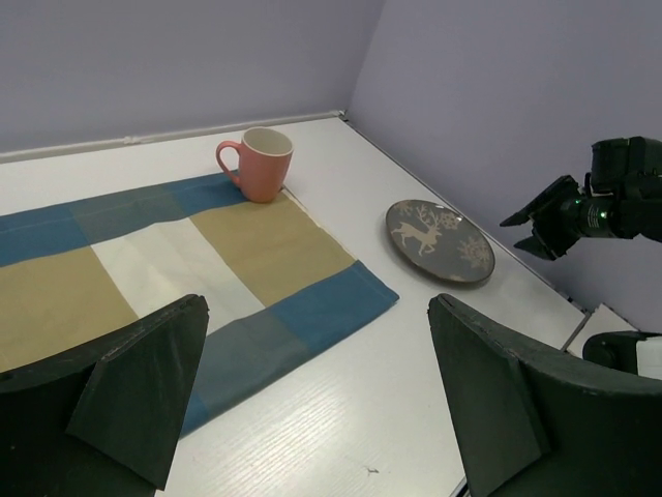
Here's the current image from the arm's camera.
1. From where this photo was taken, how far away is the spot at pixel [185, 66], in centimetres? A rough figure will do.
69 centimetres
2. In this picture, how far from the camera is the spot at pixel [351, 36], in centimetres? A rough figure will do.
89 centimetres
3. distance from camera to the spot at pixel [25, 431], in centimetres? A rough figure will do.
6 centimetres
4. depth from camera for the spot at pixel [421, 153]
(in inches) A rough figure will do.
37 inches
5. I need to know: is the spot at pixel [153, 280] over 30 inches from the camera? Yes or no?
no
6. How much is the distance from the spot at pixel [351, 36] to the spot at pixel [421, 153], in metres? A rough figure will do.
0.30 metres
